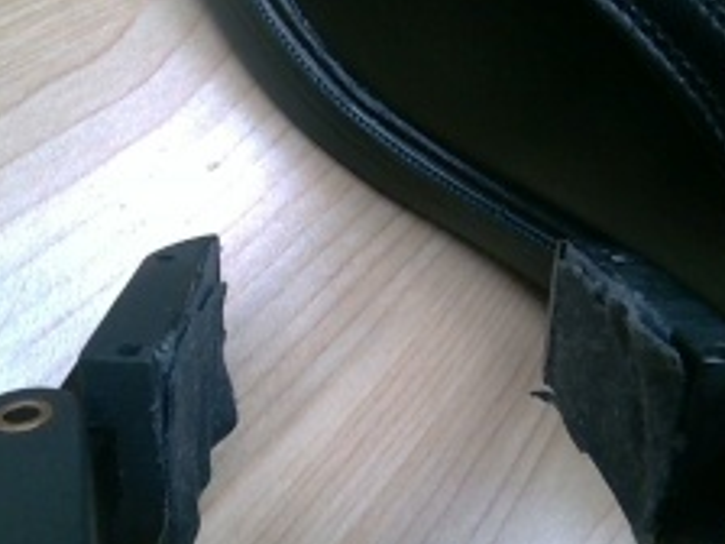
[INFO] viewer distance to the surface at (46, 30): 0.135 meters
[INFO] d(the surface at (445, 111), the surface at (46, 30)): 0.079 meters
[INFO] the surface at (27, 24) camera range: 0.134 meters
